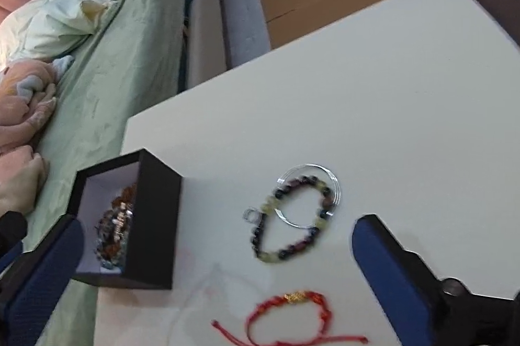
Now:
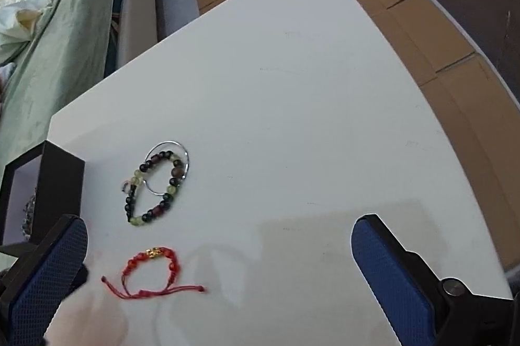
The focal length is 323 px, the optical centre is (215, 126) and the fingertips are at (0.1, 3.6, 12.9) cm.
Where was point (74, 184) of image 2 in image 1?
[171, 203]
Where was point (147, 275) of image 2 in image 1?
[285, 323]
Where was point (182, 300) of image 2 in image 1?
out of view
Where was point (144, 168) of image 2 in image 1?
[279, 194]
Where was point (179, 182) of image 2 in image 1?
[329, 215]
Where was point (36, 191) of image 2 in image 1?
[129, 207]
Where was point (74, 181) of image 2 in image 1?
[170, 200]
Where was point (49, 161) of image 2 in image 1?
[147, 174]
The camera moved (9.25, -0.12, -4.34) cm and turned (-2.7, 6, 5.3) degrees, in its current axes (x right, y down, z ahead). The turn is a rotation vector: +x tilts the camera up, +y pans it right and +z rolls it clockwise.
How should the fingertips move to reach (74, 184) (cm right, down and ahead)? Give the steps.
Same point in image 1: (171, 203)
Lens distortion: too large to triangulate
Depth by eye ≈ 32.7 cm
Right of the camera ≈ -15.5 cm
Down from the camera ≈ 6.3 cm
From the fingertips = (right, down, depth) - fingertips = (-15.5, 6.3, 32.7) - (0.1, 3.6, 12.9) = (-15.6, 2.7, 19.8) cm
Would closing now pinch that exact spot? no
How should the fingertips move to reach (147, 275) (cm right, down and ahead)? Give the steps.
Same point in image 1: (285, 323)
Lens distortion: too large to triangulate
Depth by eye ≈ 23.6 cm
Right of the camera ≈ -5.5 cm
Down from the camera ≈ 12.0 cm
From the fingertips = (right, down, depth) - fingertips = (-5.5, 12.0, 23.6) - (0.1, 3.6, 12.9) = (-5.6, 8.4, 10.7) cm
Would closing now pinch that exact spot? no
